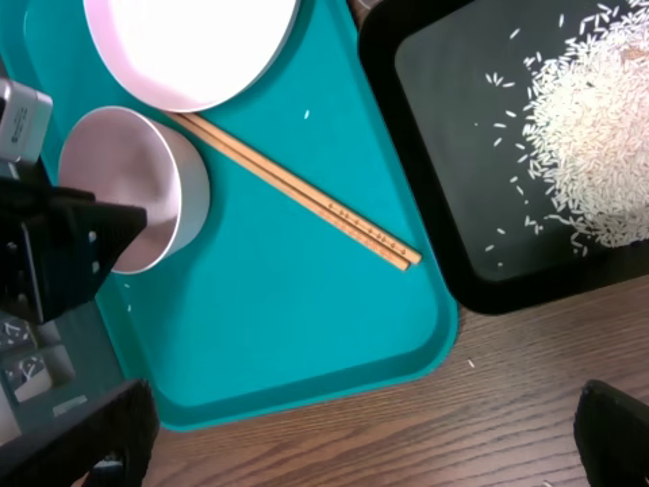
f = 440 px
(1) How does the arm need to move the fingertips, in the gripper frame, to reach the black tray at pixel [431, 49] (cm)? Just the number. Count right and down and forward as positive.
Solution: (4.1, -6.7, 22.4)
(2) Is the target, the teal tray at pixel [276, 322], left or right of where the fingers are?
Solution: left
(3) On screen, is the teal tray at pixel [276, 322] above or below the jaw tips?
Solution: above
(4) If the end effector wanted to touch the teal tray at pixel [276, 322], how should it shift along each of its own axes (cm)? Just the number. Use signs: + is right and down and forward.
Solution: (-6.9, 12.8, 21.2)
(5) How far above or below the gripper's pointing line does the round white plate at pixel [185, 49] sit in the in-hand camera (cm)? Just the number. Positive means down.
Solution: -6.6
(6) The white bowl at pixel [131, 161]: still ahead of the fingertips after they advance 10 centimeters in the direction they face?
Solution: yes
